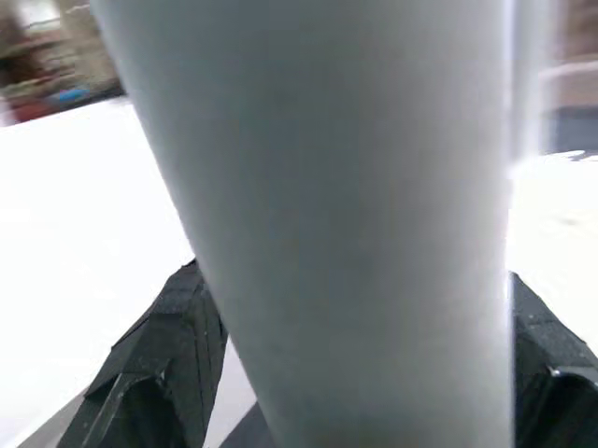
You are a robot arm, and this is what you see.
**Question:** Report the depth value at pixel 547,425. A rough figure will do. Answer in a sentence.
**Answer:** From the lens, pixel 547,425 is about 6 centimetres away.

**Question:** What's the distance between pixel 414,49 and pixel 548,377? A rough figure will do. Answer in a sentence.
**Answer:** Taking depth into account, pixel 414,49 and pixel 548,377 are 5 centimetres apart.

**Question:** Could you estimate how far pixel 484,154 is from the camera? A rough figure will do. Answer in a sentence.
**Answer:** Pixel 484,154 lies at roughly 5 centimetres from the camera.

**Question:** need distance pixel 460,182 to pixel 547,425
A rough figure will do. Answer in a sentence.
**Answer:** Between pixel 460,182 and pixel 547,425, the distance is 5 centimetres.

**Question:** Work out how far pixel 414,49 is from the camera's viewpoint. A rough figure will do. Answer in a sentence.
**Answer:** Pixel 414,49 lies at roughly 4 centimetres from the camera.

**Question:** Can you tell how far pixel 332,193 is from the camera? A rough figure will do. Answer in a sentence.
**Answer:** The estimated depth of pixel 332,193 from the camera is 5 centimetres.

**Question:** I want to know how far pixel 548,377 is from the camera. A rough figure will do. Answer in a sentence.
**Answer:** Pixel 548,377 appears at a camera distance of 6 centimetres.

